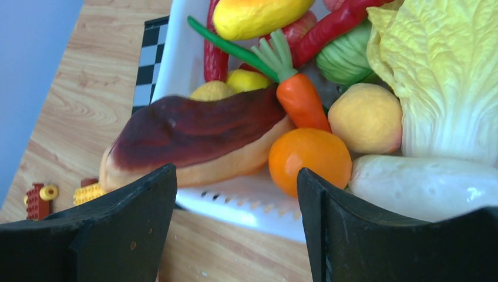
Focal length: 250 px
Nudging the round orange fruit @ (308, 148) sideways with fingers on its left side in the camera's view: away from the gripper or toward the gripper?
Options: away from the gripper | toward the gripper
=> away from the gripper
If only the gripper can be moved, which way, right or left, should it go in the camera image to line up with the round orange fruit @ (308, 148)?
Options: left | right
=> right
